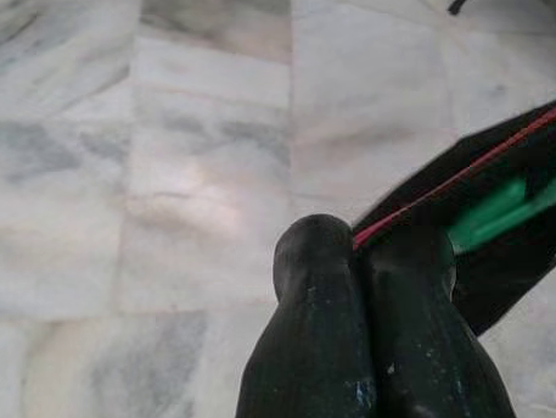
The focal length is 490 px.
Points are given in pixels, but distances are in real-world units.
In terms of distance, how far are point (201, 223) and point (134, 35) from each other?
0.425 m

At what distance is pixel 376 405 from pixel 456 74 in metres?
1.047

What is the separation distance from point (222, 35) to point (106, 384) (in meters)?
0.671

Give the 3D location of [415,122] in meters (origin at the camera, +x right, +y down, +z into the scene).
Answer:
(0.267, -0.165, 0.929)

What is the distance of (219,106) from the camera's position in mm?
914

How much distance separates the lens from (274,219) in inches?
32.20

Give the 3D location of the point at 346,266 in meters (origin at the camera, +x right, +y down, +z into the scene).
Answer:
(0.011, 0.009, 0.078)

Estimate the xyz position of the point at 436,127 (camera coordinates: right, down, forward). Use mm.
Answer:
(307, -156, 928)

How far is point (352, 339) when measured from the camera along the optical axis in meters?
0.062

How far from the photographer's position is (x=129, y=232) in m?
0.792

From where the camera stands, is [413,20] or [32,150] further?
[413,20]

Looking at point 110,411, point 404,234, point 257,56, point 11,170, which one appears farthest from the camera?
point 257,56

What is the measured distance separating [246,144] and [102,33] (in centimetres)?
37.0

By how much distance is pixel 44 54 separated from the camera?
3.103 ft

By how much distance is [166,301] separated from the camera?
743 millimetres

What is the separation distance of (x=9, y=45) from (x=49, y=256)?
44.3cm

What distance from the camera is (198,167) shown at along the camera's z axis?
854mm

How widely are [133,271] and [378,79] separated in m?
0.588

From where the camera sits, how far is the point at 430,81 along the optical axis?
0.981 meters

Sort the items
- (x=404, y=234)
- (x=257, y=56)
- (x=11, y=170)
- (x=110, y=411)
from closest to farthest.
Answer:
(x=404, y=234) → (x=110, y=411) → (x=11, y=170) → (x=257, y=56)

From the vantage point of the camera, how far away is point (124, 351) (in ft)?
2.317

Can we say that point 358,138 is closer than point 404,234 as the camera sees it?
No

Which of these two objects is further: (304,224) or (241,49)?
(241,49)
